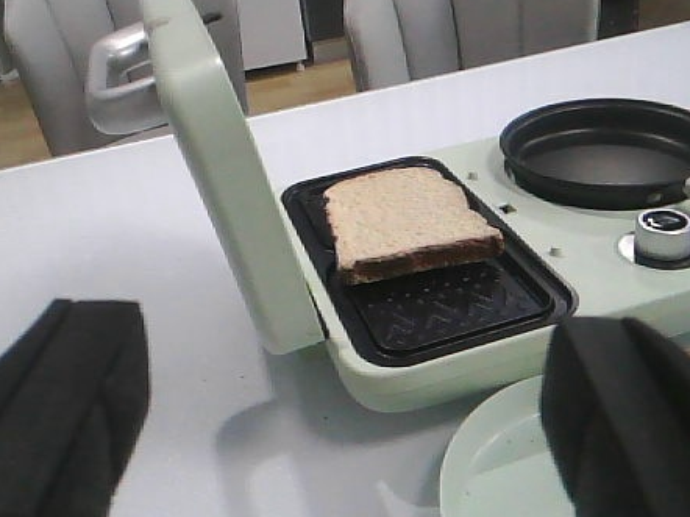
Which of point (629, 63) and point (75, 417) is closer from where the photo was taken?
point (75, 417)

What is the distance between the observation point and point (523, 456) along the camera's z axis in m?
0.430

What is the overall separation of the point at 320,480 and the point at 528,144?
0.335 meters

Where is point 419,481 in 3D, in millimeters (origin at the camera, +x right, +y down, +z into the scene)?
(40, 120, 432)

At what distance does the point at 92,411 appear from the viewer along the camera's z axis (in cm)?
8.8

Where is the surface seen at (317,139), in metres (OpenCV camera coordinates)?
(-0.031, -0.133, 0.848)

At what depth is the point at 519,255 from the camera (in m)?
0.497

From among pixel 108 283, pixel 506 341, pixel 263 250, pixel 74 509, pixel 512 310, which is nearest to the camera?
pixel 74 509

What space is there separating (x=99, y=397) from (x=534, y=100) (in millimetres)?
847

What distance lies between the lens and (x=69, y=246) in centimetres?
70.8

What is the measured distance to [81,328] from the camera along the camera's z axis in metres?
0.101

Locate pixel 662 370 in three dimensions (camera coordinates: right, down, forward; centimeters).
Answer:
(3.8, 1.3, 9.3)

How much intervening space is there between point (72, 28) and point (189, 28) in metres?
1.358

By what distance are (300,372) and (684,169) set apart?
1.062 ft

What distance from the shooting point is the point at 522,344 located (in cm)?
42.9

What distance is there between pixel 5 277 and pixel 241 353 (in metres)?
0.262

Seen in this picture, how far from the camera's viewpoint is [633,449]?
8.4 centimetres

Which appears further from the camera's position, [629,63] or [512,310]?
[629,63]

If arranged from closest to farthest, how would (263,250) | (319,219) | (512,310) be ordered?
(263,250)
(512,310)
(319,219)

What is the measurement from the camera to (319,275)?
505mm

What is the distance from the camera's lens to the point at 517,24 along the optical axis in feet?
4.643

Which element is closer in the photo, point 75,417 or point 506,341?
point 75,417
